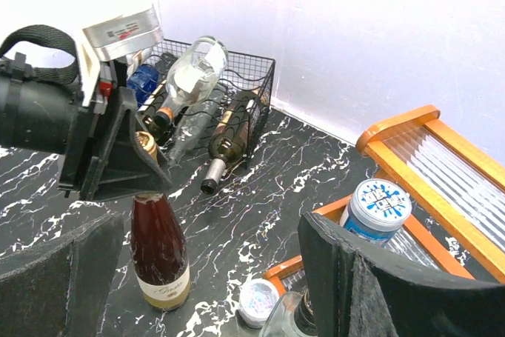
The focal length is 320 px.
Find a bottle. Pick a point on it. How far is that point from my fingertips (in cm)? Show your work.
Where the fingertips would meet: pixel (211, 219), depth ≈ 14.9 cm
Bottle: pixel (157, 237), depth ≈ 36.8 cm
Ahead = object depth - fingertip depth = 36.8 - 14.9 = 21.9 cm
Right of the fingertips ≈ -7.4 cm
Down from the fingertips ≈ 4.7 cm
Distance = sqrt(ahead^2 + right^2 + down^2) = sqrt(21.9^2 + (-7.4)^2 + 4.7^2) = 23.6 cm
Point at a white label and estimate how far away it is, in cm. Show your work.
Pixel: (164, 292)
Edges: (142, 290), (189, 280)
Span in pixels = sqrt((189 - 142)^2 + (290 - 280)^2) = 48 px
Physical span ≈ 6.5 cm
Distance from the camera = focal length * physical span / span in pixels = 320 * 6.5 / 48 = 43.3 cm
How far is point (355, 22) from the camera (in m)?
0.615
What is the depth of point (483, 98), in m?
0.558
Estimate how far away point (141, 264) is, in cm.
40.4
